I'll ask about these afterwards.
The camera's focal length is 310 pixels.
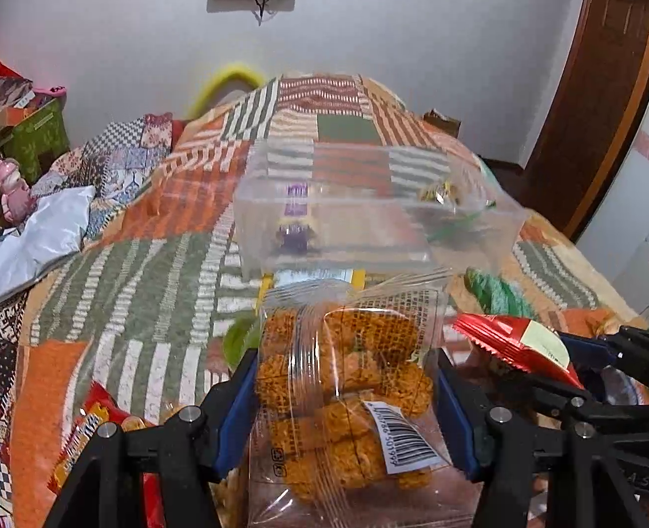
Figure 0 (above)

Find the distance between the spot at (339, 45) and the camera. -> approx. 125.2 cm
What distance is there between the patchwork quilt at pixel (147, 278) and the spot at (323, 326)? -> approx. 20.7 cm
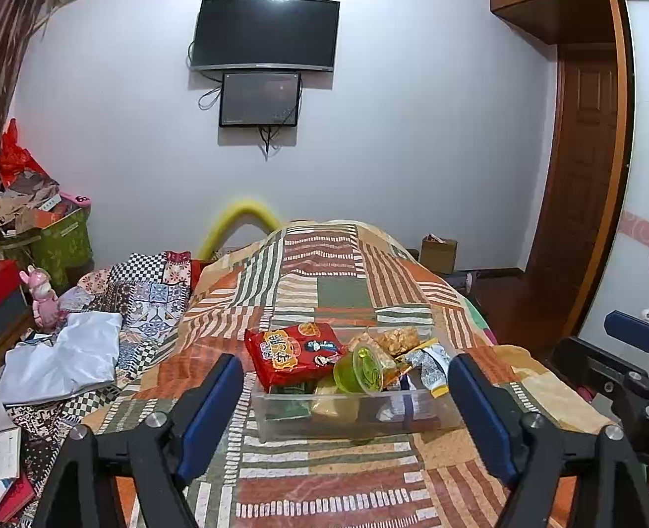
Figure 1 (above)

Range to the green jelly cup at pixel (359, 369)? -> approx. 30.1 cm
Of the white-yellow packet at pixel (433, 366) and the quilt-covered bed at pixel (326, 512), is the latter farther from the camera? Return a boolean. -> false
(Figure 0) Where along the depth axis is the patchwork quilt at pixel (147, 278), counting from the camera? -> approx. 23.4 cm
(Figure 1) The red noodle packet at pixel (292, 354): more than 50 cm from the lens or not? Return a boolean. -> false
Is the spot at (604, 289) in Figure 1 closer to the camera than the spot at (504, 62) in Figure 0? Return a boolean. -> true
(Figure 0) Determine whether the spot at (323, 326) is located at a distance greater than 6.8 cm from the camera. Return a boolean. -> true
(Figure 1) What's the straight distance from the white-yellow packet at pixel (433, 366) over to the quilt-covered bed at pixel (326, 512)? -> approx. 19.4 cm
